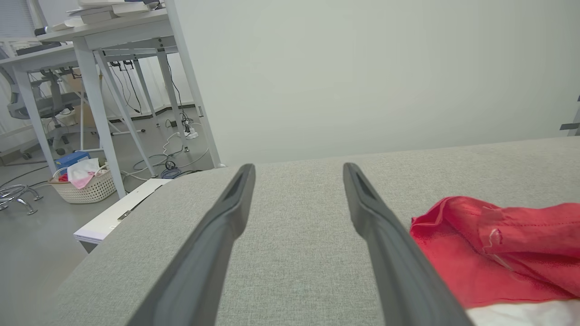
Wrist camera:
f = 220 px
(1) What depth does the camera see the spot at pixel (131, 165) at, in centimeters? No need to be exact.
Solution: The camera sees the spot at pixel (131, 165) at a depth of 158 cm.
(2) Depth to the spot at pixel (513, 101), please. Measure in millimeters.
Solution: Along the camera's viewing axis, the spot at pixel (513, 101) is 629 mm out.
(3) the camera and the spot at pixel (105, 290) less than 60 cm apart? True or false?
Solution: true
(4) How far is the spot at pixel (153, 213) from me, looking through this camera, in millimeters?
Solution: Measured from the camera, the spot at pixel (153, 213) is 398 mm away.
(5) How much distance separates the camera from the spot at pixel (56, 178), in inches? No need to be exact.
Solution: From the viewpoint of this photo, the spot at pixel (56, 178) is 47 in away.
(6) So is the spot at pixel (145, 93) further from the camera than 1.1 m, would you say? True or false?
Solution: true
